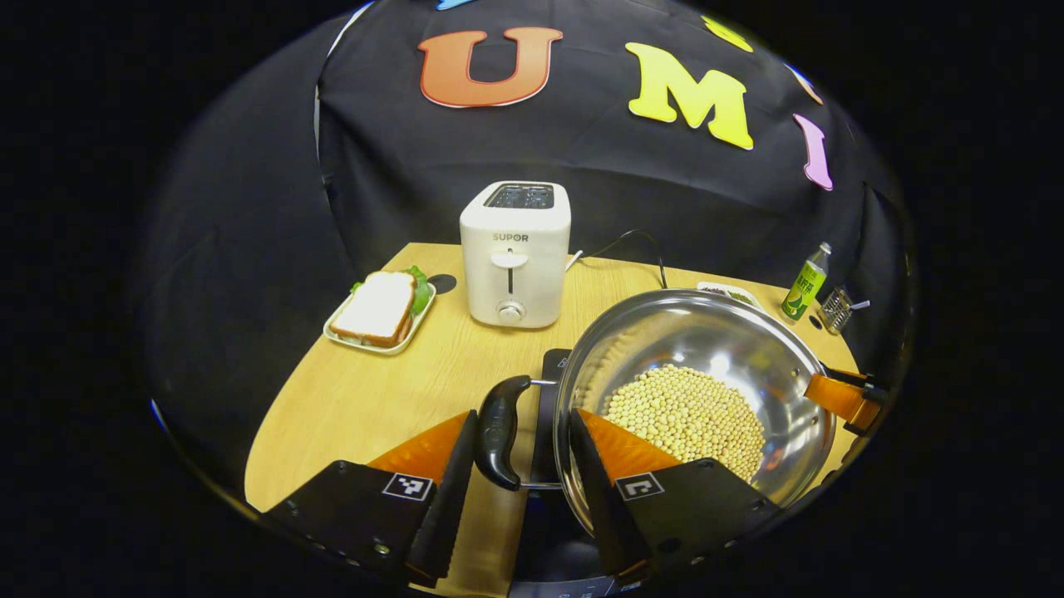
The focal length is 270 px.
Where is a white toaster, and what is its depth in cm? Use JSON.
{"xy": [515, 218], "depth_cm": 23.5}
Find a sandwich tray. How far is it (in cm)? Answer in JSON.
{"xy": [345, 341], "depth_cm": 26.5}
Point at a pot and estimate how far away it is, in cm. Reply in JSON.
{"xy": [685, 326], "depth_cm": 21.0}
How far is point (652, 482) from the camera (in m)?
0.060
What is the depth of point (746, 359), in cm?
20.3
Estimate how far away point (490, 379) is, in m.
0.258
